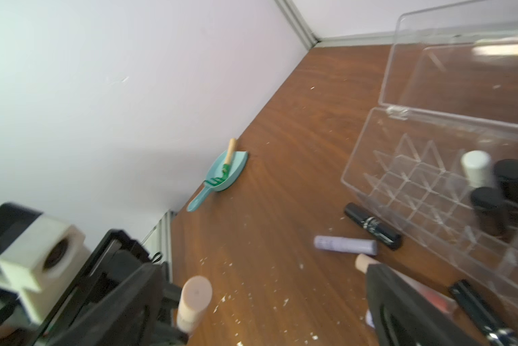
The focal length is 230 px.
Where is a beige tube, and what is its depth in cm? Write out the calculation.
Location: (196, 290)
Endpoints: (180, 298), (205, 309)
Span in pixels = √((205 − 180)² + (309 − 298)²) = 27 px
Real span ≈ 1.7 cm
Distance = focal length × real span / span in pixels = 230 × 1.7 / 27 = 14.5 cm
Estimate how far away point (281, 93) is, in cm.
72.3
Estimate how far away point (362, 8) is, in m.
0.499
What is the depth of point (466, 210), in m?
0.249
